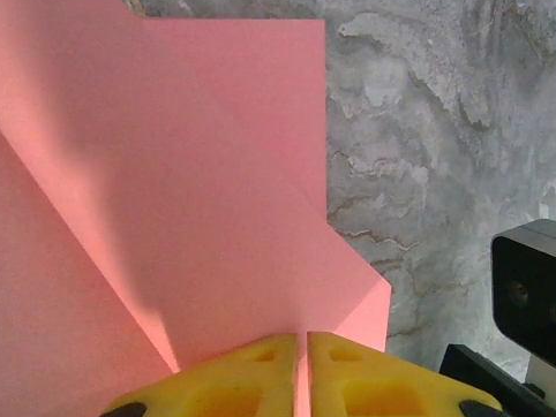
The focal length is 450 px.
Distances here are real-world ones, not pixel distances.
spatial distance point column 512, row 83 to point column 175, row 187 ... 20 centimetres.
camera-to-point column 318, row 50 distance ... 10 centimetres.
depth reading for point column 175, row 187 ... 8 centimetres.
